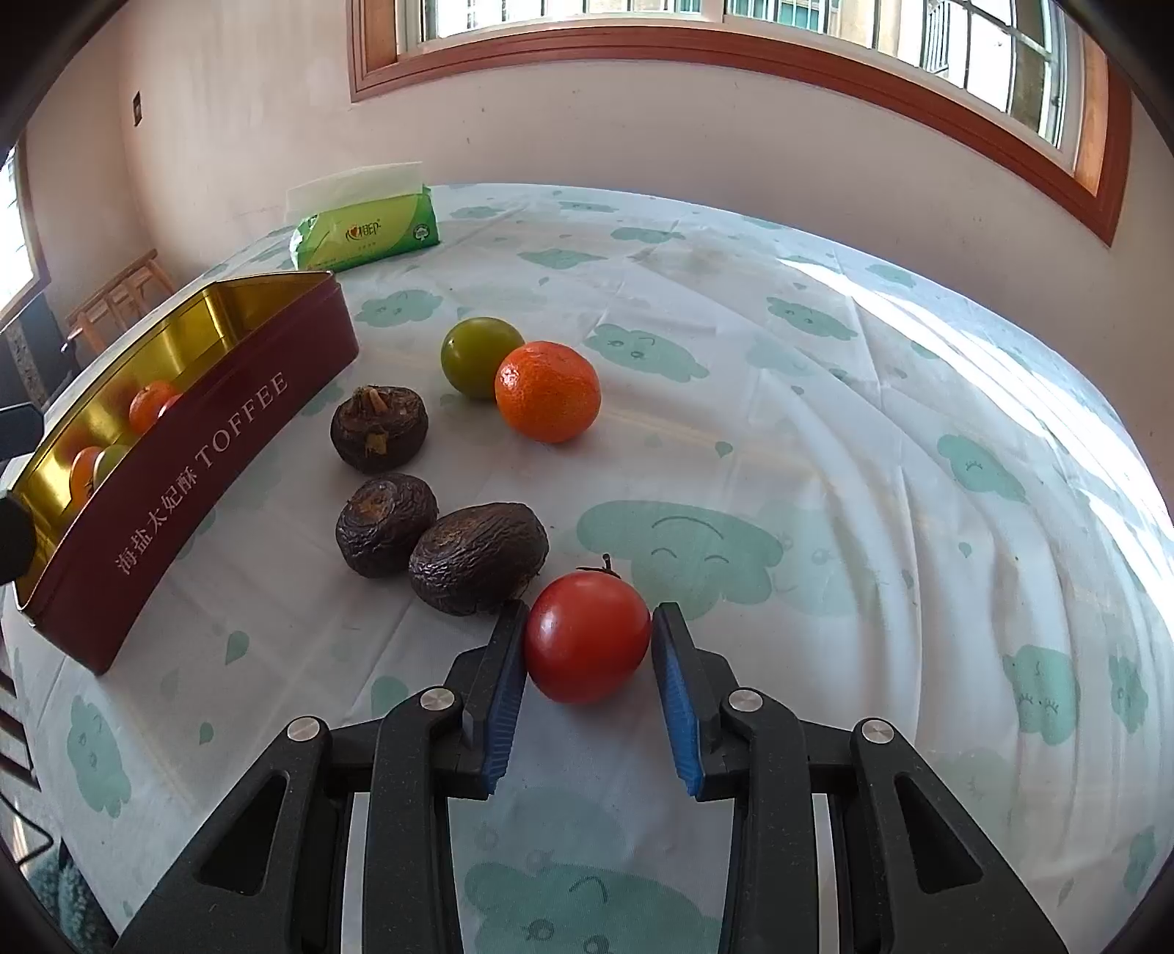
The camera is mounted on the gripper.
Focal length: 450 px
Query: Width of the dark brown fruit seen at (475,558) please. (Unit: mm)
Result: ~39 mm
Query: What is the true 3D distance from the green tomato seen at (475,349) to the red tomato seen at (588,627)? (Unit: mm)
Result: ~126 mm
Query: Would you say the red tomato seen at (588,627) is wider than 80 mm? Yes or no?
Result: no
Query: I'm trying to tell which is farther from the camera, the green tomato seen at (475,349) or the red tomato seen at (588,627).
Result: the green tomato
